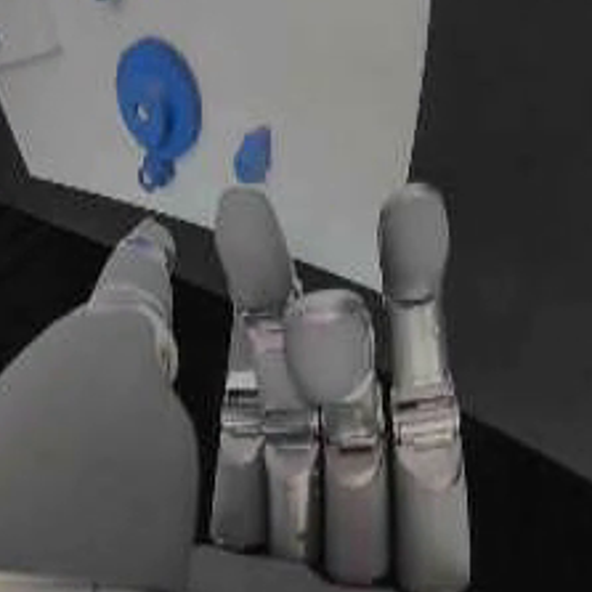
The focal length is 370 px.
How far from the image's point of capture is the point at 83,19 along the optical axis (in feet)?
0.587

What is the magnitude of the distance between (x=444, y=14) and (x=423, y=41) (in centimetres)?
1.2

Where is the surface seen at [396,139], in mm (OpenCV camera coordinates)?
(47, -57, 161)

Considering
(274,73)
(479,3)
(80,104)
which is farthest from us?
(80,104)

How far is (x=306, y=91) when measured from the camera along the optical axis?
16.4cm

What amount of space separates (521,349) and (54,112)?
1.184ft

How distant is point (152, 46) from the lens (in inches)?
6.56

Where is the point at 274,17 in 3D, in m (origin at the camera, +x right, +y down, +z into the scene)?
(-0.005, -0.100, 0.147)

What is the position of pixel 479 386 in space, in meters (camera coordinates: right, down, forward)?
(0.121, 0.044, 0.222)

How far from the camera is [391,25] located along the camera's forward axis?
133mm

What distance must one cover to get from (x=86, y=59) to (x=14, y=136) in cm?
19.4

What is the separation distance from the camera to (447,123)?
0.150 m

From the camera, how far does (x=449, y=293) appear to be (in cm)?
19.9

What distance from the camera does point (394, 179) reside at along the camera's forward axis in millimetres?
173

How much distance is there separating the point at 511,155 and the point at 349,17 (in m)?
0.081

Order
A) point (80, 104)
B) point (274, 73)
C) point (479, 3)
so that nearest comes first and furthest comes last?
point (479, 3) → point (274, 73) → point (80, 104)

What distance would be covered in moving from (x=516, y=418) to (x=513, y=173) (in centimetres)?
13.6

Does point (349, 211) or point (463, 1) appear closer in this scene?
point (463, 1)

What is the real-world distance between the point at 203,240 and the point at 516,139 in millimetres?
208

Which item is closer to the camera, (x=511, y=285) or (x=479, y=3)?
(x=479, y=3)

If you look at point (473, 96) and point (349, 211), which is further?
point (349, 211)

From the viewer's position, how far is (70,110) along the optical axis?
0.234 meters

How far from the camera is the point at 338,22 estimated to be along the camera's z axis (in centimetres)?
14.0
